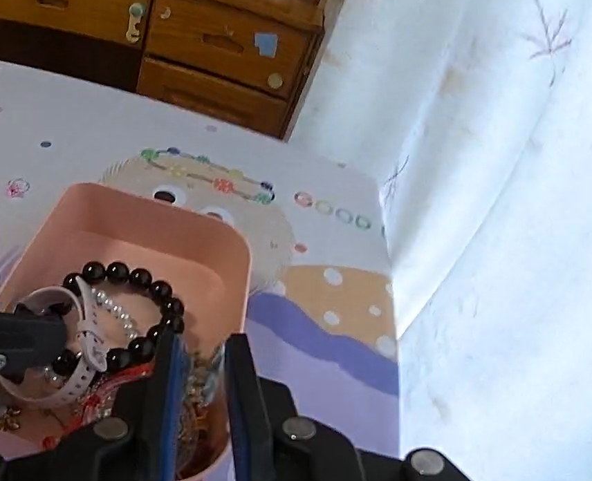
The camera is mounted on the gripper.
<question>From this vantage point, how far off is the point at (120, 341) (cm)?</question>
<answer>23.1</answer>
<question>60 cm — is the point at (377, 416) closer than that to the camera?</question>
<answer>yep</answer>
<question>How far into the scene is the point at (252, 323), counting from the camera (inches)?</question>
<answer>11.2</answer>
